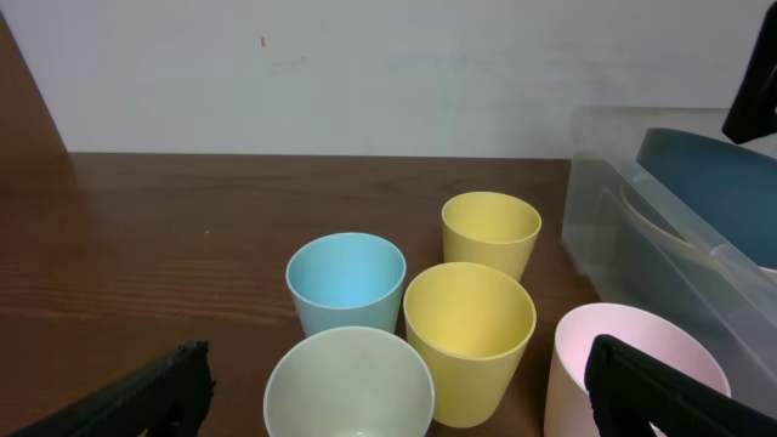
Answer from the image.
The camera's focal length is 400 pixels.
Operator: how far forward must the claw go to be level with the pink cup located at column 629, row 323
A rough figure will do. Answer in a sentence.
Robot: Moving straight along its axis, the tool tip reaches the level of the pink cup located at column 629, row 323 after 105 mm.
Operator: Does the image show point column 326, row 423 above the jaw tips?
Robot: Nope.
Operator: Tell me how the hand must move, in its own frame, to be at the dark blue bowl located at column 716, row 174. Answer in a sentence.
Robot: The hand-frame displacement from the fingertips to the dark blue bowl located at column 716, row 174 is 310 mm right, 52 mm down and 282 mm forward.
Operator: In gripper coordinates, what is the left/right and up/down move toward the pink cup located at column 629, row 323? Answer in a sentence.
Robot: The in-plane displacement from the gripper axis to the pink cup located at column 629, row 323 amounts to 137 mm right and 80 mm down.
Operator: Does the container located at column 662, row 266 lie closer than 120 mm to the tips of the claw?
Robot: nope
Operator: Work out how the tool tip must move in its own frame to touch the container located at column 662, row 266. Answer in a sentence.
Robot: In the gripper frame, the offset from the fingertips to the container located at column 662, row 266 is 170 mm right, 62 mm down and 137 mm forward.
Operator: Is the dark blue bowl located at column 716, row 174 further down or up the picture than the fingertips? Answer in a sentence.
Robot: The dark blue bowl located at column 716, row 174 is further up in the picture.
